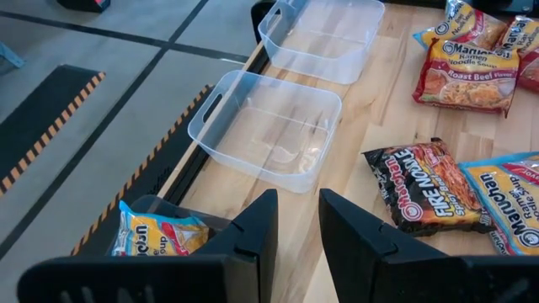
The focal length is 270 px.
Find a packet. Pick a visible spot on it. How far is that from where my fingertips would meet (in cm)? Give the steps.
Where the fingertips would meet: at (297, 201), depth ≈ 11.0 cm
Packet: at (433, 204), depth ≈ 32.9 cm
Forward = object depth - fingertip depth = 32.9 - 11.0 = 21.9 cm
Right of the fingertips ≈ 18.6 cm
Down from the fingertips ≈ 4.3 cm
Total distance = √(forward² + right² + down²) = √(21.9² + 18.6² + 4.3²) = 29.1 cm
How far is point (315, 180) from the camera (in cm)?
41.9
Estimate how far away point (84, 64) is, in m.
2.10
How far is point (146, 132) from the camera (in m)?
1.64
